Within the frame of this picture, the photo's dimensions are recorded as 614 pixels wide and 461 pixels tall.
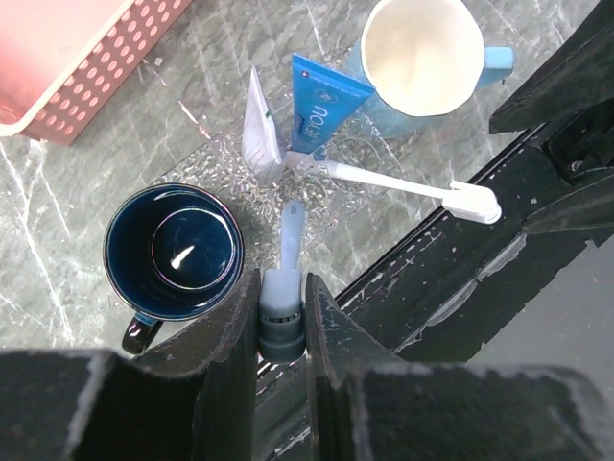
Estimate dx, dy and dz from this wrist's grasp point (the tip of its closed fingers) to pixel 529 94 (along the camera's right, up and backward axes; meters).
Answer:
(0.088, 0.068, -0.001)

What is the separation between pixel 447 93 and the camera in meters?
0.29

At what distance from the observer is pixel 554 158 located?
0.39m

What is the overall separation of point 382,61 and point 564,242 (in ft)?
0.79

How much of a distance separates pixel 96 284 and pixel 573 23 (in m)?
0.51

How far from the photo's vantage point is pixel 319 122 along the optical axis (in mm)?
262

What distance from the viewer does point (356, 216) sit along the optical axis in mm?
372

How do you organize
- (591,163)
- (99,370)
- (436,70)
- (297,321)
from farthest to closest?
(591,163), (436,70), (297,321), (99,370)

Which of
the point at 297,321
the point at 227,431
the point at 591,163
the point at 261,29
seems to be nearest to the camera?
the point at 227,431

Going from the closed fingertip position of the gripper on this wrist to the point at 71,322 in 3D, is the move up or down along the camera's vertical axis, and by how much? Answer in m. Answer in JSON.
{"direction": "down", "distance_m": 0.058}

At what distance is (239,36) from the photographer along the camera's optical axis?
1.188ft

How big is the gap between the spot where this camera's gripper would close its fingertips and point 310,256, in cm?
21.8

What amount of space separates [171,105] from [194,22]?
7.5 centimetres

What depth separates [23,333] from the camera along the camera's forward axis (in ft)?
1.10

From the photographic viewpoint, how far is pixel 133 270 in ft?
0.97

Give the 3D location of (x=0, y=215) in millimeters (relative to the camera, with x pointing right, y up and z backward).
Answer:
(-252, 12, -335)

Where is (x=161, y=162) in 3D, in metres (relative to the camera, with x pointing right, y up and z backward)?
(-0.124, 0.058, -0.352)

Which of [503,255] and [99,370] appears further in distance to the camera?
[503,255]

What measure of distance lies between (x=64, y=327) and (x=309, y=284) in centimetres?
30.1

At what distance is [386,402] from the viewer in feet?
0.10

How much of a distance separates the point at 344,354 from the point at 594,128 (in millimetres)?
427

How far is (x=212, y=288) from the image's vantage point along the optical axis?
0.32 meters

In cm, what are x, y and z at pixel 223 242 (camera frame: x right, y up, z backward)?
(-6.9, -1.0, -34.0)

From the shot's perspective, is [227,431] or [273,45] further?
[273,45]

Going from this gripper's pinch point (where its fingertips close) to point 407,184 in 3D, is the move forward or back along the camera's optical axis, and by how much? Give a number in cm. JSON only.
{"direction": "forward", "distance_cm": 11.3}

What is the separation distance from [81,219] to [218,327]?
11.99 inches

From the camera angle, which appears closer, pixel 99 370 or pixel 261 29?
pixel 99 370
